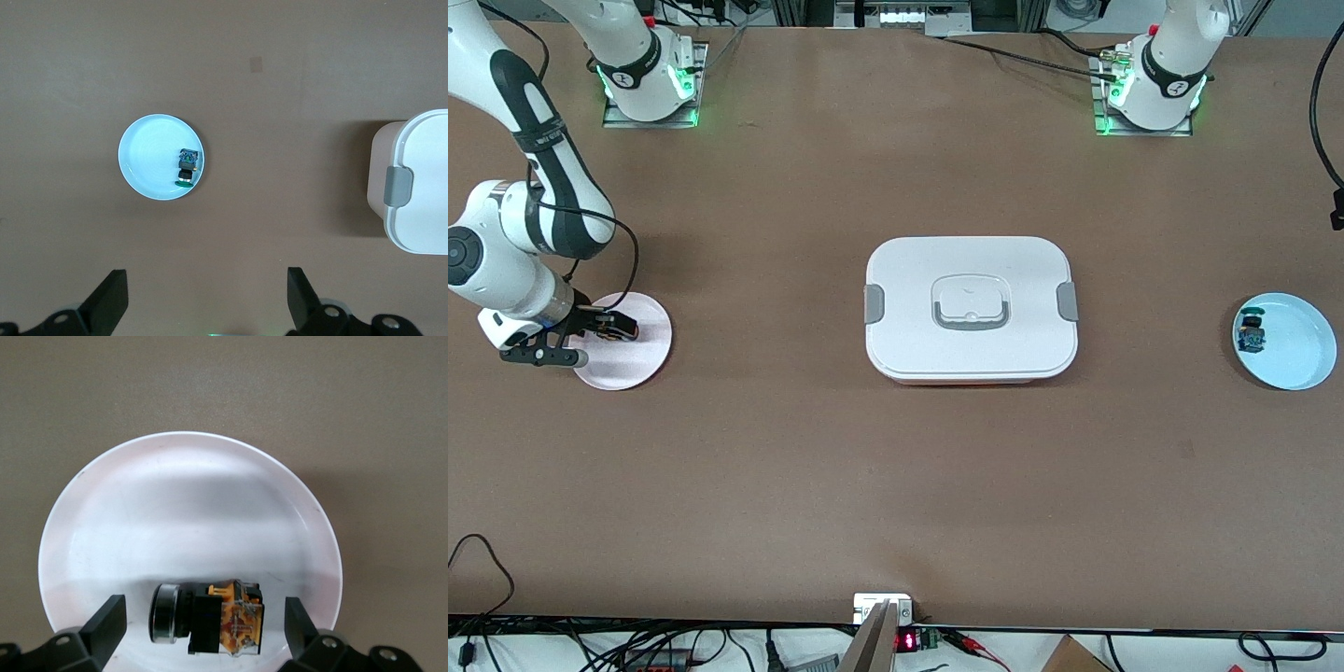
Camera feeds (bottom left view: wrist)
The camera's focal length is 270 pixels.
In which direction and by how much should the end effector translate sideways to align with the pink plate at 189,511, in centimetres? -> 1.2 cm to the left
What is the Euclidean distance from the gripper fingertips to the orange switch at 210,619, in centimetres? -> 1.0 cm
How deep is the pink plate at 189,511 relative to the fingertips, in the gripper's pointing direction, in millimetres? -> 16 mm
